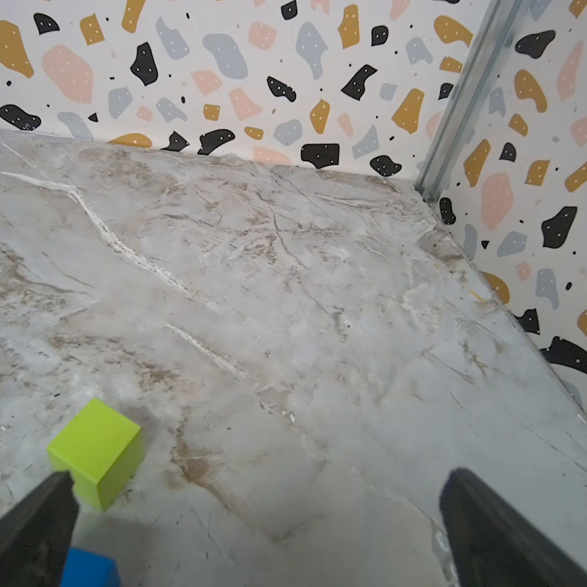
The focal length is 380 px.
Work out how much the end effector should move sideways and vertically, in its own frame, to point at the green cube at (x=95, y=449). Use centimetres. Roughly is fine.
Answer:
left 7 centimetres; down 5 centimetres
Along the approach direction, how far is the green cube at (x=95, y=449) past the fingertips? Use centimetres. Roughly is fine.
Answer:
~6 centimetres
